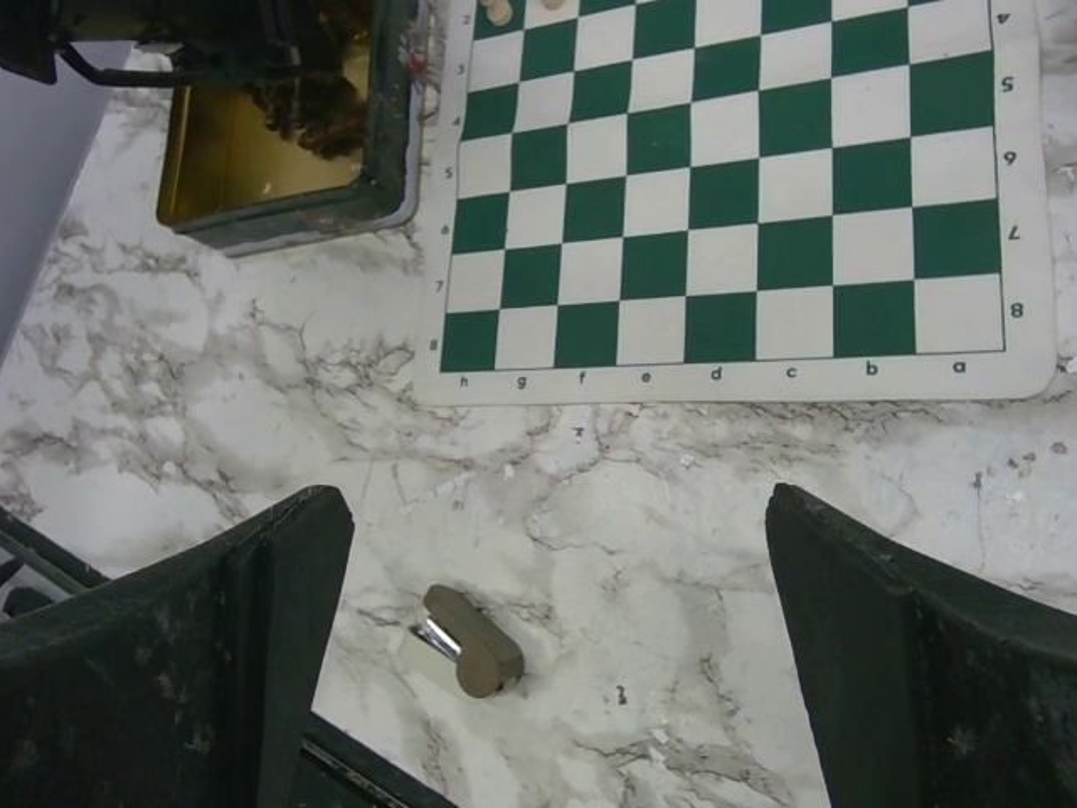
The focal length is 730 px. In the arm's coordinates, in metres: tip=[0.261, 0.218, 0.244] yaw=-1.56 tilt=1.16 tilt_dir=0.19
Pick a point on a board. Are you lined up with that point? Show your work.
Board: at (731, 217)
Where the gripper would land, going straight down: (745, 555)
Gap right in the picture ≈ 0.005 m
Gap up in the picture ≈ 0.175 m
Picture right, in the arm's axes = (cos(yaw), sin(yaw)) = (cos(-1.56), sin(-1.56)) = (0.011, -1.000)
Picture up, in the arm's axes = (-sin(yaw), cos(yaw)) = (1.000, 0.011)
Move = gap right * picture right + gap up * picture up = 0.005 * (0.011, -1.000) + 0.175 * (1.000, 0.011) = (0.175, -0.003) m
Goal = tip + move = (0.261, 0.218) + (0.175, -0.003) = (0.436, 0.215) m
Length of the move = sqrt(0.175^2 + (-0.003)^2) = 0.175 m
Lined up (within 0.02 m)? 0.175 >= 0.02, so no
